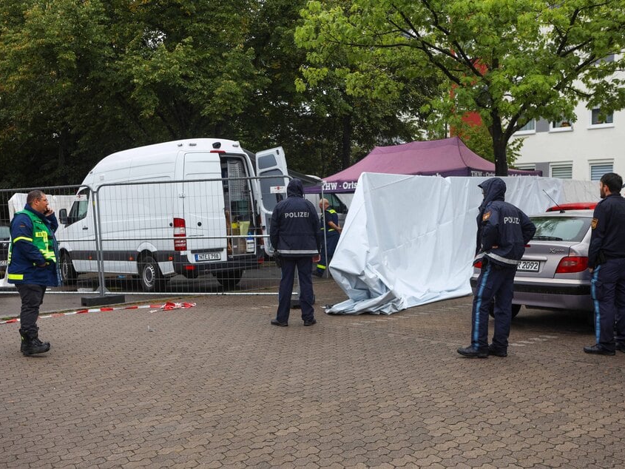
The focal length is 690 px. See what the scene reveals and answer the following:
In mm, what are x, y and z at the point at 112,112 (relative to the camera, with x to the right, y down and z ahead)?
(-6347, -3853, 21713)

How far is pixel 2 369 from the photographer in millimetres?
6620

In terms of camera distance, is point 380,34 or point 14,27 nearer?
point 380,34

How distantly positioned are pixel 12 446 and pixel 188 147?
27.3ft

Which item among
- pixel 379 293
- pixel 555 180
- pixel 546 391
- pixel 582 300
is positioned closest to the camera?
pixel 546 391

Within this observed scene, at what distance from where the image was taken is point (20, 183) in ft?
89.9

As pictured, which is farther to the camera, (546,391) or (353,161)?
(353,161)

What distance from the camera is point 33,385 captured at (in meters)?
5.98

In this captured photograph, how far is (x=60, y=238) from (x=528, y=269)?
26.7ft

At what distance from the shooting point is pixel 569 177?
31.9 meters

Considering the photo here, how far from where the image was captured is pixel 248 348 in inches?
293

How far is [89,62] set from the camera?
20597 millimetres

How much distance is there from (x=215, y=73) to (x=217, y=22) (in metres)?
1.76

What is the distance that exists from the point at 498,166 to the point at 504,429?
11.5m

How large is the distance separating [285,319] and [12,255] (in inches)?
131

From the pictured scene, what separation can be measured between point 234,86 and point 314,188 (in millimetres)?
3924

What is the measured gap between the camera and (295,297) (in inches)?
418

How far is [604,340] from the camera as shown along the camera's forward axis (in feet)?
22.5

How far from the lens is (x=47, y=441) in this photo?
178 inches

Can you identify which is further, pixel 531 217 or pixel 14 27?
pixel 14 27

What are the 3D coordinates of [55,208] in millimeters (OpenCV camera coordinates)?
(-4802, -490, 12776)

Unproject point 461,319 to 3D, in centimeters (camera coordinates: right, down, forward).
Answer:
(200, 115, 927)

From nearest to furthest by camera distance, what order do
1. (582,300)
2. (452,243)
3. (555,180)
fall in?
(582,300) < (452,243) < (555,180)
